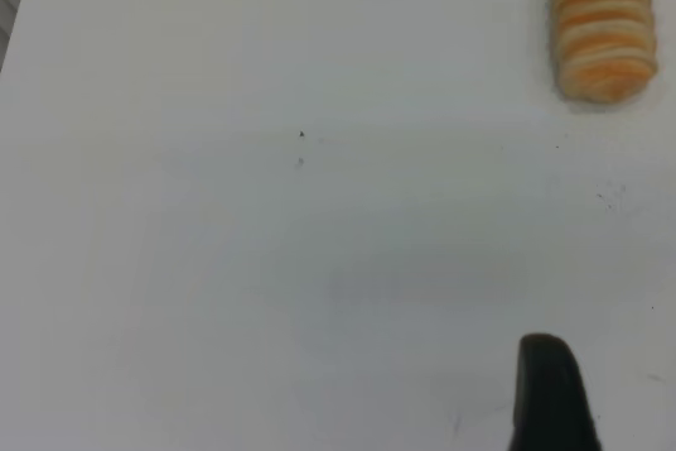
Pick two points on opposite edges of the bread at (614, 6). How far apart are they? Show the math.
Real size ~ 6.2 cm
Endpoints: (552, 10), (650, 5)
Size in the image = sqrt((650 - 552)**2 + (10 - 5)**2) = 98 px
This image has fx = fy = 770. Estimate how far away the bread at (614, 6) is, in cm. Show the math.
Distance from the camera = focal length * real size / size in the image = 770 * 6.2 / 98 = 48.7 cm
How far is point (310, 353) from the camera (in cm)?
43.4
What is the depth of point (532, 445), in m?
0.099
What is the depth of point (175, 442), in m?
0.415
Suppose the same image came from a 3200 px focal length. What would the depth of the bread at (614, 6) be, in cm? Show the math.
Distance from the camera = focal length * real size / size in the image = 3200 * 6.2 / 98 = 202.4 cm
